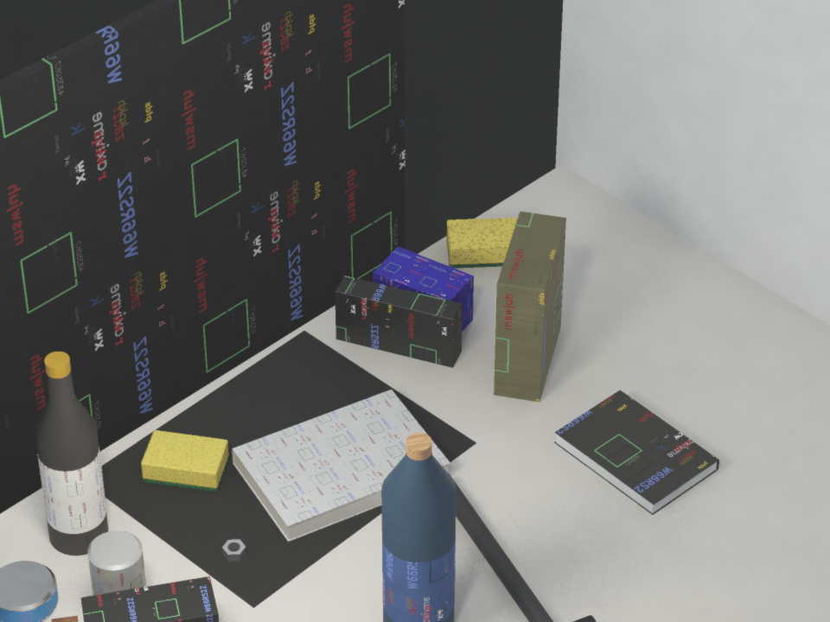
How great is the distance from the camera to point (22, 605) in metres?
3.10

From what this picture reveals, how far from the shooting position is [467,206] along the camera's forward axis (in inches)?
187.70

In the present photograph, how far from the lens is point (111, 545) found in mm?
3060

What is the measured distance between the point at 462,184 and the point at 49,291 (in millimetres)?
1304

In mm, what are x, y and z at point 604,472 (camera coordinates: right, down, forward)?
(248, 212, 3313)

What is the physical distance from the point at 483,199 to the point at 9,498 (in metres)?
1.29

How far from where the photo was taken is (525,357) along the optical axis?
3381mm

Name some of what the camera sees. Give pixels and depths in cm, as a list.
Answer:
- sponge (479,242): 362.6 cm

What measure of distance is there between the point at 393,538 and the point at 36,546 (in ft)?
1.70

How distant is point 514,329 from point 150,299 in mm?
742

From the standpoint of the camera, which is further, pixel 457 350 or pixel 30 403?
pixel 30 403

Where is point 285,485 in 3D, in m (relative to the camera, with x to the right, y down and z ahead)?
(-0.167, 0.226, 3.267)

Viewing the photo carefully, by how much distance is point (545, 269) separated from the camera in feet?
10.93

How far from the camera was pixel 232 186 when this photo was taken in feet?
12.71

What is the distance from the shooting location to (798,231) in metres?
3.50

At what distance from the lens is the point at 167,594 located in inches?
119.08

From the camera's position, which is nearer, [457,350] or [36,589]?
[36,589]

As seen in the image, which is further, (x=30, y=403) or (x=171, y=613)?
(x=30, y=403)
